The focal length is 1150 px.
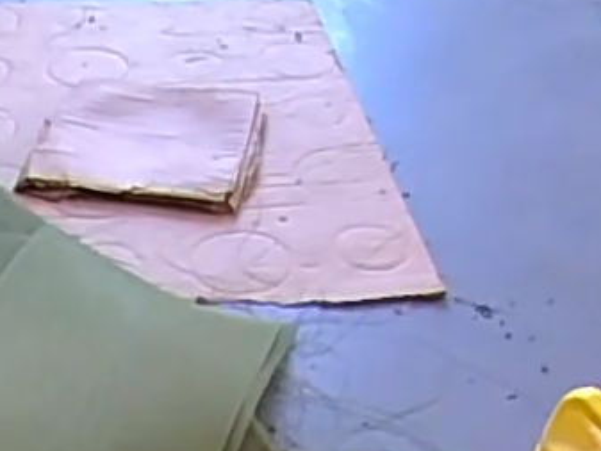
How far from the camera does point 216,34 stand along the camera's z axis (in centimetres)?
176.5

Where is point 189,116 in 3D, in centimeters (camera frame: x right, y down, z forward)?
(-15.0, -14.8, 156.4)

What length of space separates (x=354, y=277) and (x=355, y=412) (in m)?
0.208

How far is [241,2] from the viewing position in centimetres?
185.3

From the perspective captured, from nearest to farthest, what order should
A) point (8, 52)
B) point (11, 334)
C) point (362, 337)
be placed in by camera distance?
1. point (11, 334)
2. point (362, 337)
3. point (8, 52)

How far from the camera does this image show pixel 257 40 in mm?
1781

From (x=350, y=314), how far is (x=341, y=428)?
0.169 metres

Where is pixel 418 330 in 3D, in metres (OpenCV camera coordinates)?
(0.130, 0.116, 1.261)

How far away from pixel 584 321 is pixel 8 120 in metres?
0.788

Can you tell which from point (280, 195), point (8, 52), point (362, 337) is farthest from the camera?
point (8, 52)

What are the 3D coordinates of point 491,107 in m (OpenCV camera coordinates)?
(0.274, -0.169, 1.642)

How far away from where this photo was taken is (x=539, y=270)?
1354 millimetres

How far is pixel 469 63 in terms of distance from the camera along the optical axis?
1.752m

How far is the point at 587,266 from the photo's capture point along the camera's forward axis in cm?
136.2

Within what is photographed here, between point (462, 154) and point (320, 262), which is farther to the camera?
point (462, 154)

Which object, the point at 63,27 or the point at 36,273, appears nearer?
the point at 36,273

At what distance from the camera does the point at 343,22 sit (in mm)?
1885

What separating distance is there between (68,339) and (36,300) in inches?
2.33

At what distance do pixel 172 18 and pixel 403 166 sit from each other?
1.679 feet

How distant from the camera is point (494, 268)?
135.0 centimetres

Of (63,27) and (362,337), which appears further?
(63,27)

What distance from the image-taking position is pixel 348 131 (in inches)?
61.57

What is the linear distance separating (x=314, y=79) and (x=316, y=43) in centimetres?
12.0
